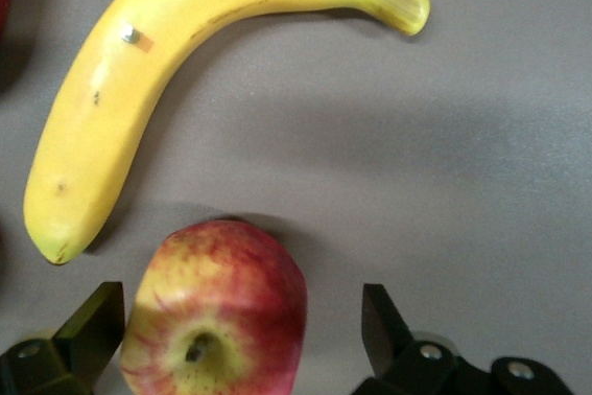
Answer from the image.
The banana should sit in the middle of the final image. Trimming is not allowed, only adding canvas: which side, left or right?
left
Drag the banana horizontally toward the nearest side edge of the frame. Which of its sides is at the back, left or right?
right
